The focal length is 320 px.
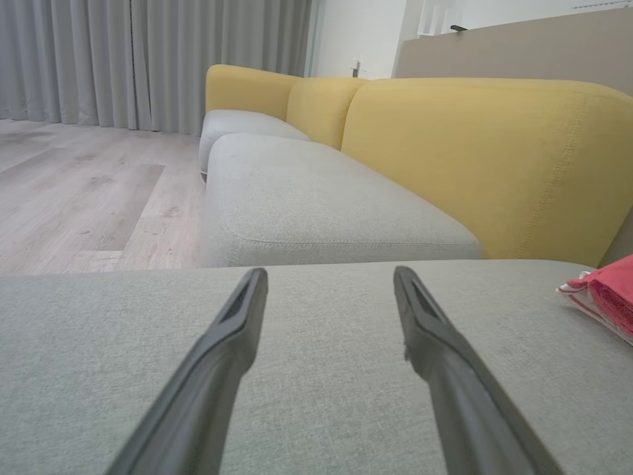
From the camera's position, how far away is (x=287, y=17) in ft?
10.331

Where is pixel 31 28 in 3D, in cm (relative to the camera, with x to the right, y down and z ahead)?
(-233.0, -170.9, 262.3)

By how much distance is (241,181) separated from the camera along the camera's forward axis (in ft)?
2.454

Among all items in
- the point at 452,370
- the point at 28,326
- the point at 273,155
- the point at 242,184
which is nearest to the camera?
the point at 452,370

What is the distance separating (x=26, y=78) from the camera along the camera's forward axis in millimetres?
2720

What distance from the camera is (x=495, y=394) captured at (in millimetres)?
60

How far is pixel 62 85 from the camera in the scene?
111.01 inches

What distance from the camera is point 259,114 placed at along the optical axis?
236.2cm

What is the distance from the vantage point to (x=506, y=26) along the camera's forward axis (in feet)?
3.501

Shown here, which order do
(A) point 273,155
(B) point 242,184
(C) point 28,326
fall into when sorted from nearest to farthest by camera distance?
(C) point 28,326
(B) point 242,184
(A) point 273,155

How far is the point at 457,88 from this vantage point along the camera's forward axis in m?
0.895

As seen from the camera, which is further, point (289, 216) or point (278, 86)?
point (278, 86)

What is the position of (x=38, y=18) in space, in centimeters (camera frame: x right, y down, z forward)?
(-225.0, -177.9, 260.0)

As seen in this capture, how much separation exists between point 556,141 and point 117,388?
762mm

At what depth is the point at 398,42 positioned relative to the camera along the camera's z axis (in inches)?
66.26

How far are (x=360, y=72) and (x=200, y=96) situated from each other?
179.7 centimetres

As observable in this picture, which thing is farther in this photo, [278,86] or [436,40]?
[278,86]

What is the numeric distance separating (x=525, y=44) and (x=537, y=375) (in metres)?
1.158

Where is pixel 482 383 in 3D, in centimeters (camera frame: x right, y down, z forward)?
(3.3, 2.9, 6.1)

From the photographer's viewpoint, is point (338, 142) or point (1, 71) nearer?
point (338, 142)

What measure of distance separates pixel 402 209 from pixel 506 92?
379mm

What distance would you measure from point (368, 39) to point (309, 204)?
1840mm

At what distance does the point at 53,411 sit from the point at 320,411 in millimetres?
146
